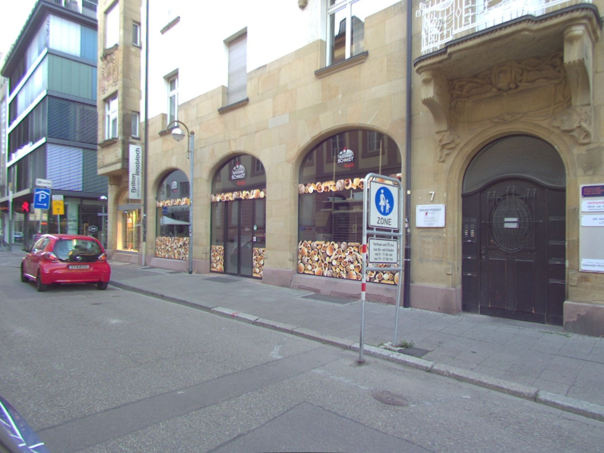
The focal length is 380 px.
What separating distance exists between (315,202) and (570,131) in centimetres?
582

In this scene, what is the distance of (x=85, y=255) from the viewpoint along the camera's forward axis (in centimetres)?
1025

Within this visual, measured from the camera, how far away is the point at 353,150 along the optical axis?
8424mm

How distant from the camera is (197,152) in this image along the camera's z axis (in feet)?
41.5

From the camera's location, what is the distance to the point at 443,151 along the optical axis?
6.64m

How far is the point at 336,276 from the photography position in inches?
340

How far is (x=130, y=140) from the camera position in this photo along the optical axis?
1565cm

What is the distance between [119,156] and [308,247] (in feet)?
34.7

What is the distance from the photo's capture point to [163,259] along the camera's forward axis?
14.7m

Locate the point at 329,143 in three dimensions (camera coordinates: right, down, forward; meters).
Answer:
(0.73, -2.16, 10.03)

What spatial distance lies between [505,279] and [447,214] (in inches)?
55.3

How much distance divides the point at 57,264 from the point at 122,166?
22.9 ft

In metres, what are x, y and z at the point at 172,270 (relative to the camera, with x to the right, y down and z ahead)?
(-4.68, 1.53, 13.66)

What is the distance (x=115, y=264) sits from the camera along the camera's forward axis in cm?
1663

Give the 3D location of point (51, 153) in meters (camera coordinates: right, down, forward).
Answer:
(-17.80, -5.07, 26.84)

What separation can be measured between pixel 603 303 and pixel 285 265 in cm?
632

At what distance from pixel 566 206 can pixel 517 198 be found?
27.5 inches

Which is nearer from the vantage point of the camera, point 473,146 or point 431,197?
point 473,146

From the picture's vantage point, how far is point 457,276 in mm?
6545

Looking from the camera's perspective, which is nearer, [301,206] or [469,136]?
[469,136]

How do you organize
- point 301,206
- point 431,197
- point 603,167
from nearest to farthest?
point 603,167 < point 431,197 < point 301,206

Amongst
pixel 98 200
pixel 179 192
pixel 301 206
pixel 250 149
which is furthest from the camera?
pixel 98 200

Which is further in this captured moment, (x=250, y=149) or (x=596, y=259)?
(x=250, y=149)
